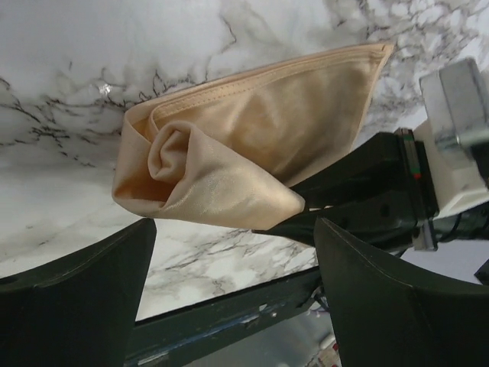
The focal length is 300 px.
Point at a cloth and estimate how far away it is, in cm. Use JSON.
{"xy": [215, 152], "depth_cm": 13.7}
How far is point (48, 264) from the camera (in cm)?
8.8
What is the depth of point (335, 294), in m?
0.117
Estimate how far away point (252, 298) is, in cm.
39.7
